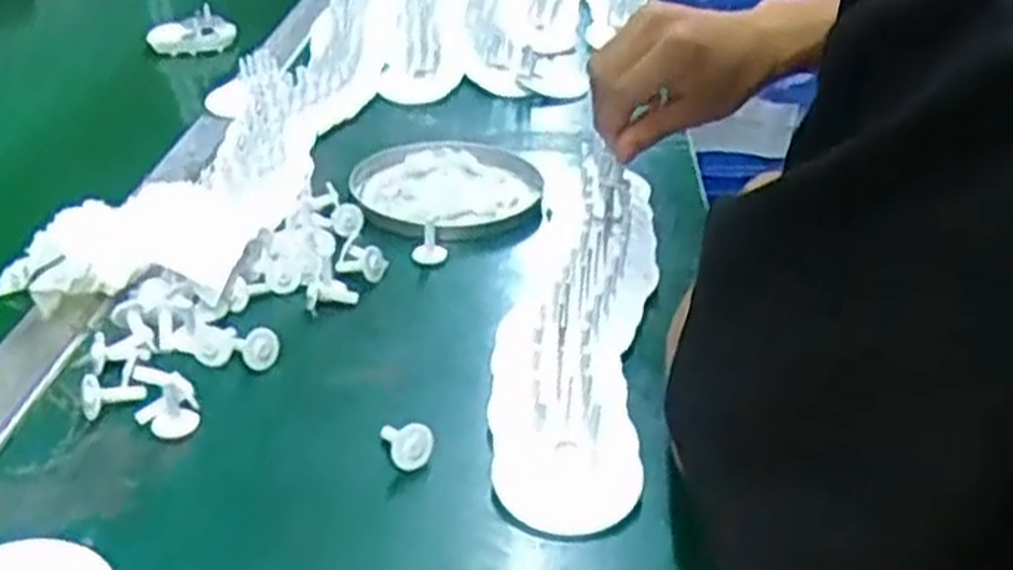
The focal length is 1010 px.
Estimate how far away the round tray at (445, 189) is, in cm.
69.6
